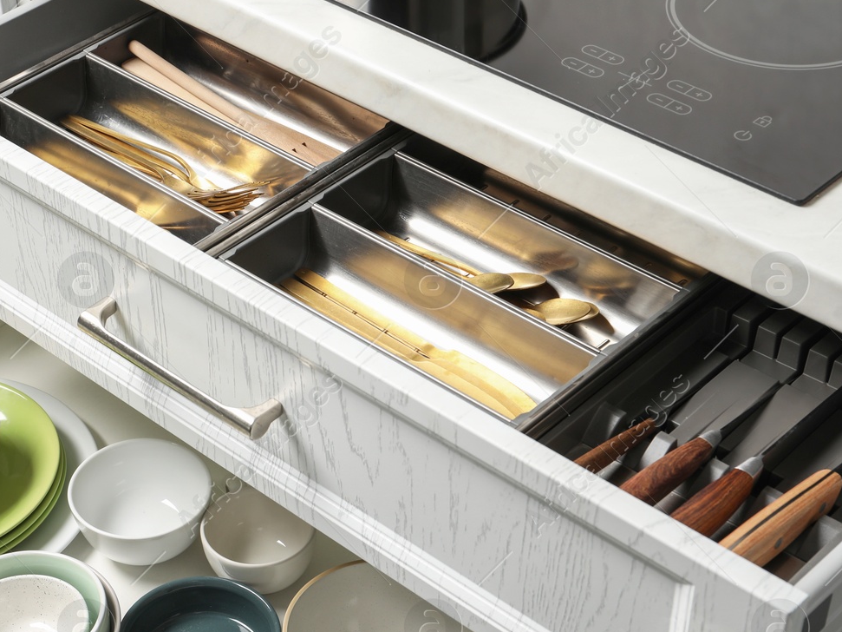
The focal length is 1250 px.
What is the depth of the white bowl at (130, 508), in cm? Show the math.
Edges: (66, 497), (210, 497)
Actual size parallel to the image plane ≈ 13.3 cm
Size in pixels = 210 - 66 = 144 px
Distance = focal length × actual size / size in pixels = 1250 × 13.3 / 144 = 115.5 cm
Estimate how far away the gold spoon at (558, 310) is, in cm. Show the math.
Edges: (526, 311), (599, 311)
Actual size parallel to the image plane ≈ 5.4 cm
Size in pixels = 599 - 526 = 73 px
Distance = focal length × actual size / size in pixels = 1250 × 5.4 / 73 = 92.5 cm
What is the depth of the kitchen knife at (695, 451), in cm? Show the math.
Edges: (633, 496), (758, 372)
Actual size parallel to the image plane ≈ 11.1 cm
Size in pixels = √((758 - 633)² + (496 - 372)²) = 176 px
Distance = focal length × actual size / size in pixels = 1250 × 11.1 / 176 = 78.8 cm
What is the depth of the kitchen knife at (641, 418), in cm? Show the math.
Edges: (589, 469), (718, 353)
Actual size parallel to the image plane ≈ 11.1 cm
Size in pixels = √((718 - 589)² + (469 - 353)²) = 173 px
Distance = focal length × actual size / size in pixels = 1250 × 11.1 / 173 = 80.2 cm
